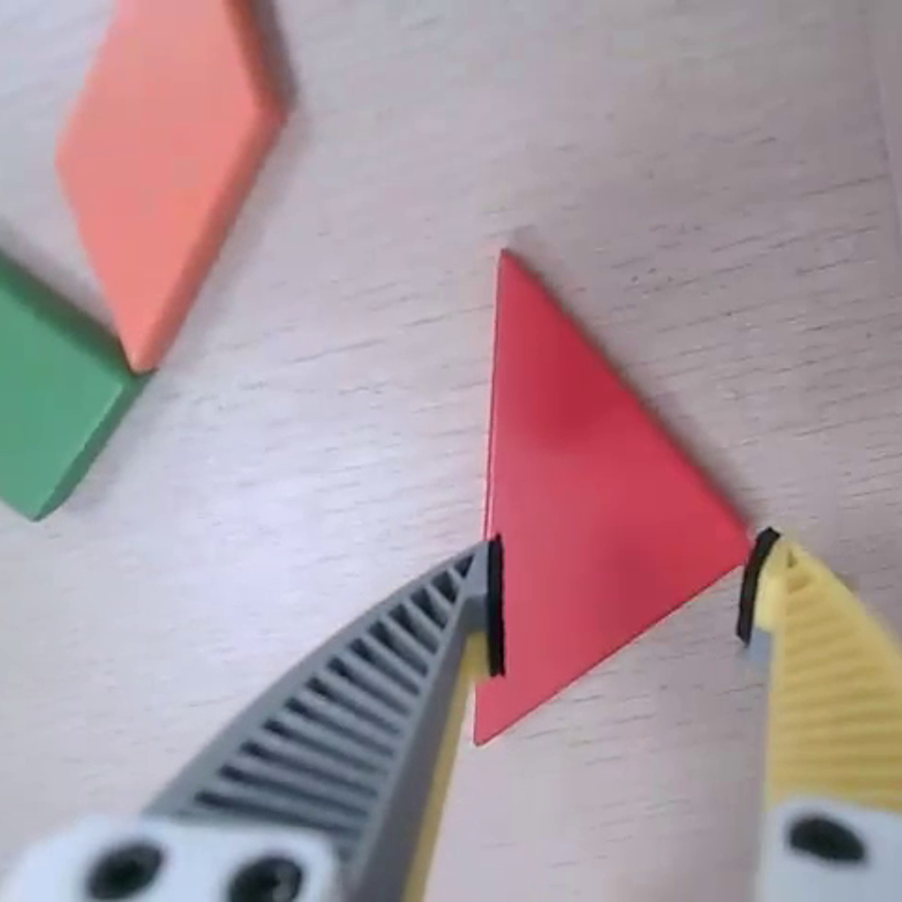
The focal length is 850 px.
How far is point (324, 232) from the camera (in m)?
0.140
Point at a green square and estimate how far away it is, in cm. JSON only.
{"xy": [49, 384], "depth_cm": 14.2}
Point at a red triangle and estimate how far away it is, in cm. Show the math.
Pixel: (613, 527)
Edges: (490, 497), (732, 510)
Size in the image = sqrt((732 - 490)^2 + (510 - 497)^2) = 242 px
True size: about 4.3 cm
Depth = focal length * true size / size in the image = 850 * 4.3 / 242 = 15.1 cm
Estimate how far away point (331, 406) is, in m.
0.151
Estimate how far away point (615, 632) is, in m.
0.159
